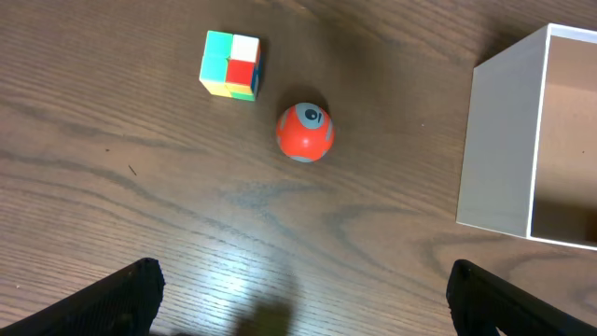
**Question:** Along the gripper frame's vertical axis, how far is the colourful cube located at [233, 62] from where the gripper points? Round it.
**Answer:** The gripper should go 4 cm up.

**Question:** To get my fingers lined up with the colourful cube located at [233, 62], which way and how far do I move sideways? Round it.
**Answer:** 6 cm left, roughly.

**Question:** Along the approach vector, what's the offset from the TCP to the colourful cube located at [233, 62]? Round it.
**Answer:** Looks like 23 cm.

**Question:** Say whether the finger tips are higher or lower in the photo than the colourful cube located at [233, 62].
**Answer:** In the photo, the finger tips appear lower than the colourful cube located at [233, 62].

